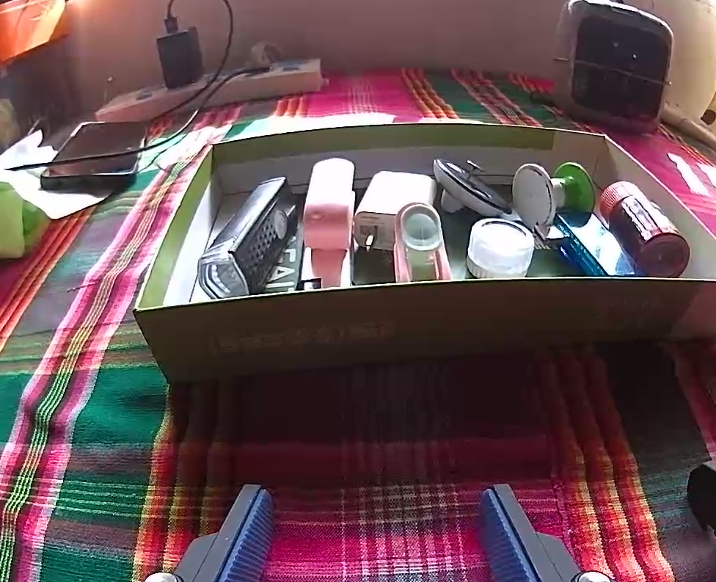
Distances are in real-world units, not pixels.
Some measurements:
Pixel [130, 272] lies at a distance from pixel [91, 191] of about 120 millimetres.
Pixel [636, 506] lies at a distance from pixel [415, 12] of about 580 millimetres.
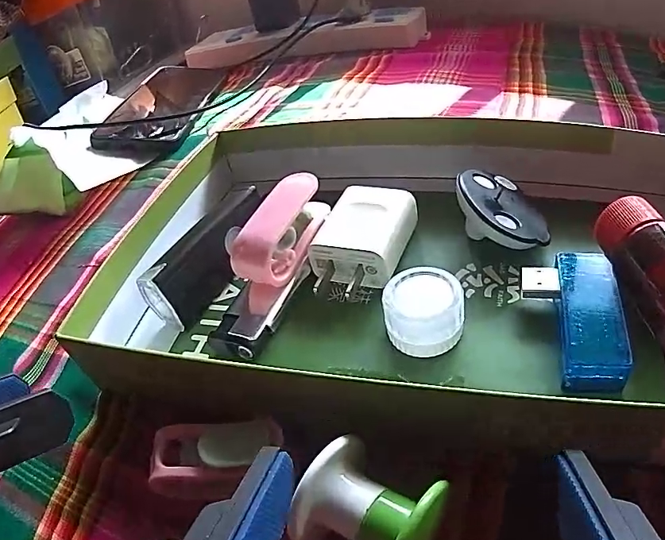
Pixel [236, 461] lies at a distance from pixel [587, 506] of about 94 millimetres.
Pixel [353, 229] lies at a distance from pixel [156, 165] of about 208 millimetres.
